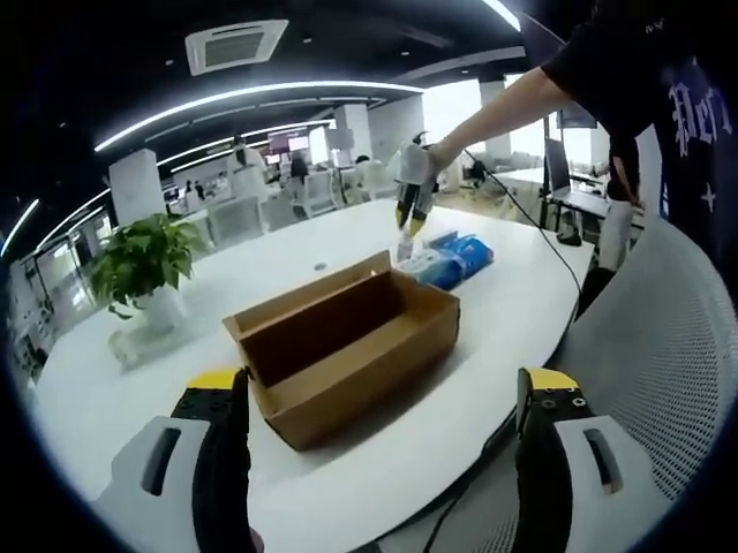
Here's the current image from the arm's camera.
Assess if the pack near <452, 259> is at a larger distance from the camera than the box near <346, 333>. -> yes
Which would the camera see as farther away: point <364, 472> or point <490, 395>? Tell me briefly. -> Farther: point <490, 395>
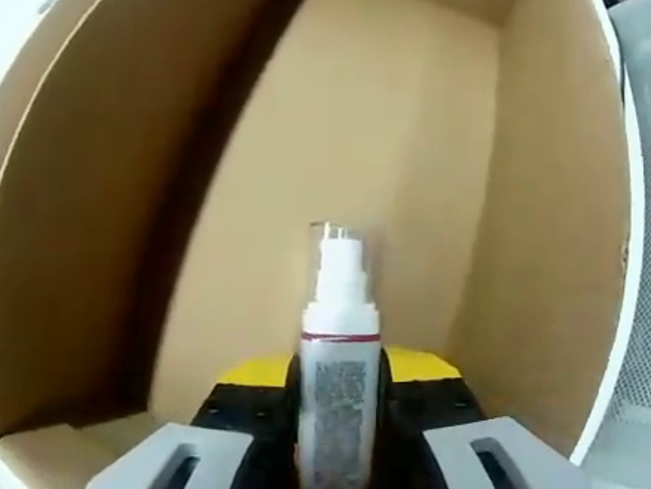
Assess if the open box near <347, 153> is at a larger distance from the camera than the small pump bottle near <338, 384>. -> yes
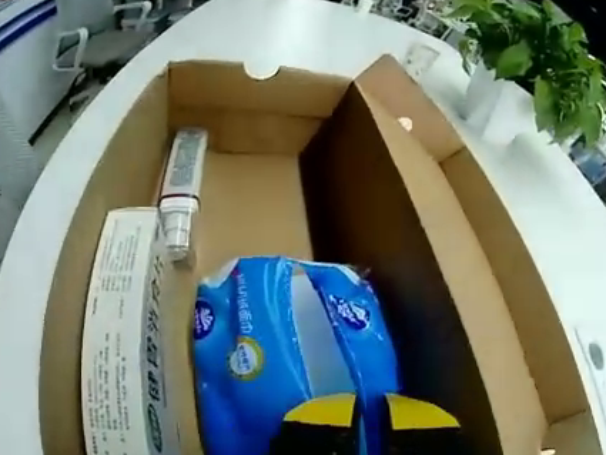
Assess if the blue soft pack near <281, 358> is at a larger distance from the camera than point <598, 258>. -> no
